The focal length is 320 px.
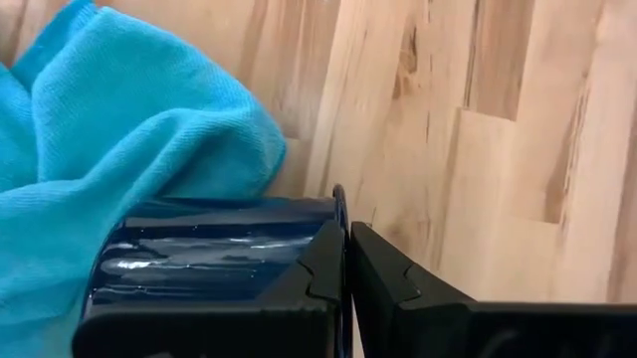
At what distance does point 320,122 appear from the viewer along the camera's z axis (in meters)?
0.20

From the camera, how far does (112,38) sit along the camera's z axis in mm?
159

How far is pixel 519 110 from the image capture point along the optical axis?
8.51 inches

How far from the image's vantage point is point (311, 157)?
0.649 feet

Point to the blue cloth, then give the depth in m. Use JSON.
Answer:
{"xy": [120, 149], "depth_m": 0.154}

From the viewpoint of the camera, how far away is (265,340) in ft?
0.12

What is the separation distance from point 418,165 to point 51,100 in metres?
0.20

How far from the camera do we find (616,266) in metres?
0.22

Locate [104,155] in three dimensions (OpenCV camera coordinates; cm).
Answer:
(-10.6, -1.3, 15.6)

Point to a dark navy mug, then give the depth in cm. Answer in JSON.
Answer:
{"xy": [199, 258], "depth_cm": 11.3}

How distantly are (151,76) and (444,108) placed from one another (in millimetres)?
173

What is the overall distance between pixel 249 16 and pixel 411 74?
0.11m

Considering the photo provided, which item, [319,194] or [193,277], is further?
[319,194]

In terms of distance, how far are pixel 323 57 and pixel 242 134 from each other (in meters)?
0.08

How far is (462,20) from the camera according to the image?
0.699 feet

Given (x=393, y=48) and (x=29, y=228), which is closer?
(x=29, y=228)

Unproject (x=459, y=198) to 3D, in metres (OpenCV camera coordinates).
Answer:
(0.090, 0.011, 0.209)

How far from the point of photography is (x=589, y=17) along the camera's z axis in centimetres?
22.5

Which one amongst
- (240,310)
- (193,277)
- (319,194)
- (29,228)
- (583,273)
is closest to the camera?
(240,310)
